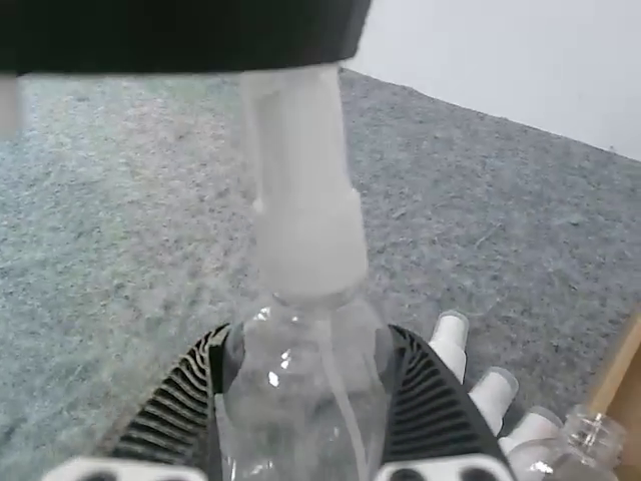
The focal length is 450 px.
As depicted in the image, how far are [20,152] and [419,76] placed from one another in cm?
43.5

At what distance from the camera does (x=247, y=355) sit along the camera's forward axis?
0.106 m

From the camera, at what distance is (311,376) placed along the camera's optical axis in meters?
0.104

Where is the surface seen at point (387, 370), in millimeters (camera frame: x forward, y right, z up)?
(107, 14, -31)

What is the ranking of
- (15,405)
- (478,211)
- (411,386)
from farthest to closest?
(478,211), (15,405), (411,386)

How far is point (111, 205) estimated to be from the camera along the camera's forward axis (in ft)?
1.211

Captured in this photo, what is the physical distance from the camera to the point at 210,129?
1.504 feet

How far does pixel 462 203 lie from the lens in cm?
40.0

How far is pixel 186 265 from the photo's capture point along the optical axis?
1.069 ft

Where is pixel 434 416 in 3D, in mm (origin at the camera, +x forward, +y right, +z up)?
(88, 20, -34)

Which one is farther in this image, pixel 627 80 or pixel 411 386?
pixel 627 80

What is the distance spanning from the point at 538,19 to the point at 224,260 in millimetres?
375

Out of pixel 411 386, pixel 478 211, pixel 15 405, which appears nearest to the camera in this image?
pixel 411 386

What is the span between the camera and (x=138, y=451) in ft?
0.269

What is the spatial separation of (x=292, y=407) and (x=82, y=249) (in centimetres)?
28.9

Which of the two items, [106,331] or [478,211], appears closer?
[106,331]

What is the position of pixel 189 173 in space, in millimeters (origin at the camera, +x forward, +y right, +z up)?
(402, -124, 60)

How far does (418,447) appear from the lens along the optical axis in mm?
82

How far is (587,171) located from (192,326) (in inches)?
15.19

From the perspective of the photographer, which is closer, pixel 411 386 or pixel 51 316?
pixel 411 386

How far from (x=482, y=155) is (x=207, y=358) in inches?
16.07

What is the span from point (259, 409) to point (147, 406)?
0.026 meters

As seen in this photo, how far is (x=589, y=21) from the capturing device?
41.4cm
